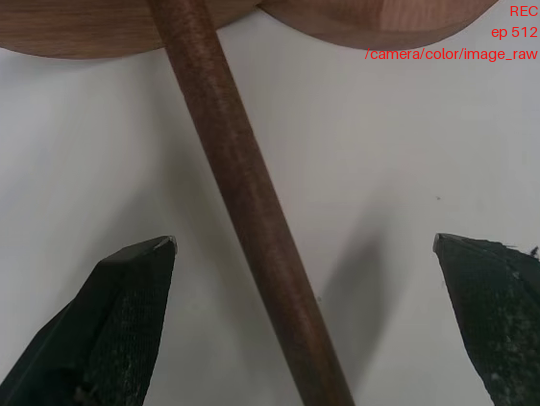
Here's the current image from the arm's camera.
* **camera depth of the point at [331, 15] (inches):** 5.3
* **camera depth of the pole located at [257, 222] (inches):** 3.3
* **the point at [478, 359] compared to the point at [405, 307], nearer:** point at [478, 359]
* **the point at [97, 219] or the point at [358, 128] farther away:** point at [358, 128]
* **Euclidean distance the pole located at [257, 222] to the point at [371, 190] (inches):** 2.6
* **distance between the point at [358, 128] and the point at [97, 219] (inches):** 3.8
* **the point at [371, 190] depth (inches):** 5.4
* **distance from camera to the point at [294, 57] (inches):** 5.7
